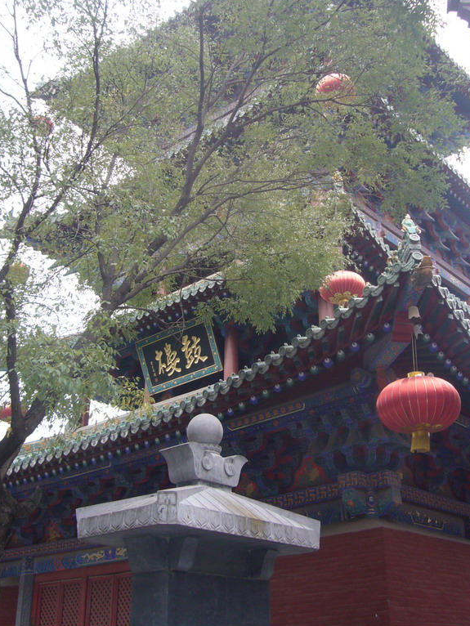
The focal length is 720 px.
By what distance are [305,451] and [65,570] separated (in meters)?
4.13

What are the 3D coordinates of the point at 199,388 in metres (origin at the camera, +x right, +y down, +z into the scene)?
(-0.52, 1.09, 10.62)

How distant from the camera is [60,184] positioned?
21.4 ft

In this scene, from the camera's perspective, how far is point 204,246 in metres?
7.69

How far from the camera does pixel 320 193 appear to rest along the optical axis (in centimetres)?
913

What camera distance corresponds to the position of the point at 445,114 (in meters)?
7.34

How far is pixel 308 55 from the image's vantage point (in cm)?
695

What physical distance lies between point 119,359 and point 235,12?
6195mm

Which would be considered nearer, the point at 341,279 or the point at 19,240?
the point at 19,240

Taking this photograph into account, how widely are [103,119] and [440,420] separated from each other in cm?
444

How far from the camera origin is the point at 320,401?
6.80m

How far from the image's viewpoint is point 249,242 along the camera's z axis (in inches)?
299

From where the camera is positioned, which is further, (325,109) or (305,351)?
(325,109)

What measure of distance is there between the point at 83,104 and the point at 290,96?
2.12m

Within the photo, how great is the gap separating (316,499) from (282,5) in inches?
187

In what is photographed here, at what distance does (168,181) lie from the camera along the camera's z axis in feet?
27.9

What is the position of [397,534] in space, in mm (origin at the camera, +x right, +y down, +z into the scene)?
(1521, 2070, 6850)

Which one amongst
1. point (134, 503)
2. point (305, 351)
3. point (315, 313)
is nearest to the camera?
point (134, 503)

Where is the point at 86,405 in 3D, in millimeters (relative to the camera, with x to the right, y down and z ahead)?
(-1354, 842, 6695)

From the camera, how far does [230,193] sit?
7.39 meters

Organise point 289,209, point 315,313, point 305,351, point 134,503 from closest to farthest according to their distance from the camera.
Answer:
1. point 134,503
2. point 305,351
3. point 289,209
4. point 315,313

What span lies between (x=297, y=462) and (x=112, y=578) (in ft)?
10.0

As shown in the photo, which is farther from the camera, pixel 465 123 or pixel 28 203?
pixel 465 123
